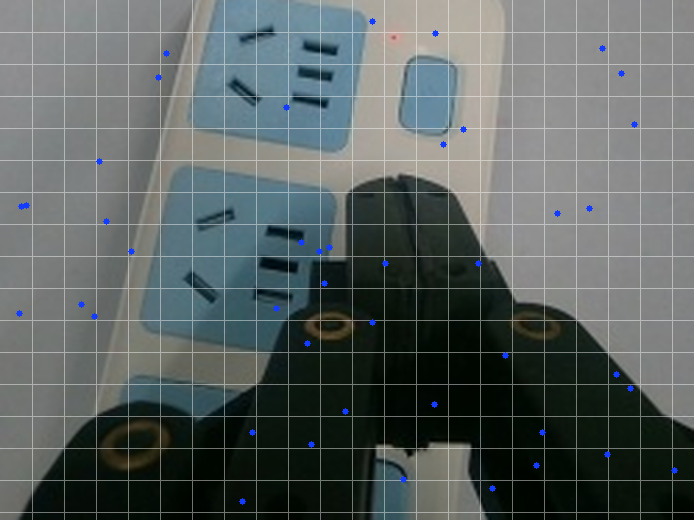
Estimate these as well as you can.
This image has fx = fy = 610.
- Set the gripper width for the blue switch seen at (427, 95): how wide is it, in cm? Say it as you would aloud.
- One centimetre
